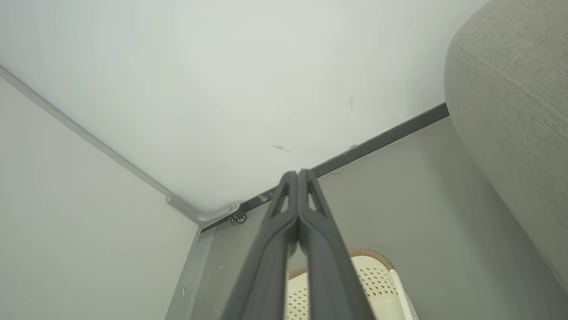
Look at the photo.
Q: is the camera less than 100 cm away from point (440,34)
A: Yep.
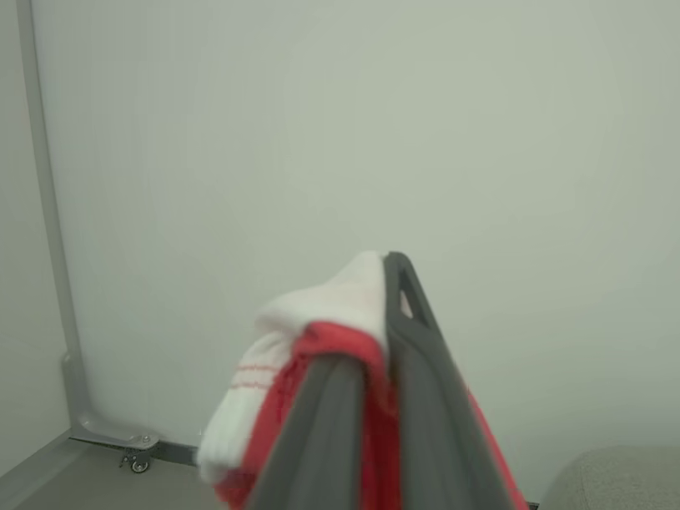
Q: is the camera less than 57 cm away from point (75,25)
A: Nope.
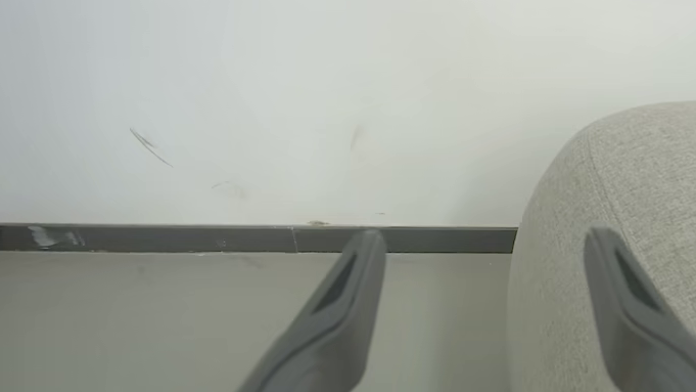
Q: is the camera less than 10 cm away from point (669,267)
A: Nope.
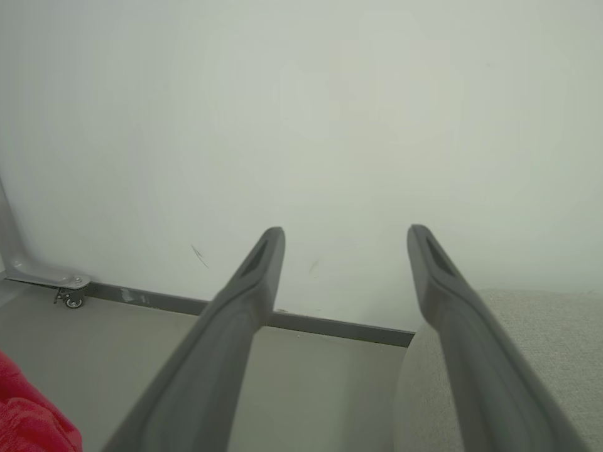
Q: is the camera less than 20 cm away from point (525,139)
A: Nope.
